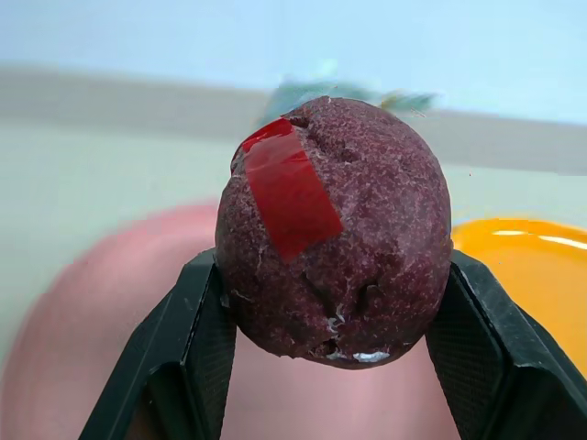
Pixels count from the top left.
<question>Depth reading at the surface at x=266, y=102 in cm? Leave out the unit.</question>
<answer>48.5</answer>
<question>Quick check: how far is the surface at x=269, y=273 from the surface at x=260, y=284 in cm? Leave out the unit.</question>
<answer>0.3</answer>
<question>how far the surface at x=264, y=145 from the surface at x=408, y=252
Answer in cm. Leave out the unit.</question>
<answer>3.9</answer>
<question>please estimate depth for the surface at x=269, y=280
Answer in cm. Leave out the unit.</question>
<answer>6.7</answer>
